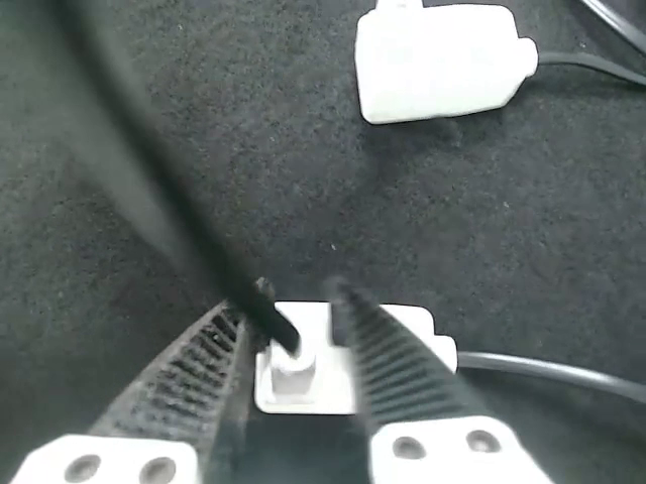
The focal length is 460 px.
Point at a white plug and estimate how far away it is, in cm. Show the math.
Pixel: (451, 59)
Endpoints: (355, 62), (537, 62)
Span in the image = 537 - 355 = 182 px
Real span ~ 5.8 cm
Depth = focal length * real span / span in the image = 460 * 5.8 / 182 = 14.7 cm
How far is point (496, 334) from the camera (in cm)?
14.3
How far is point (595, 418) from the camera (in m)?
0.138
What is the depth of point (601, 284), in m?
0.146
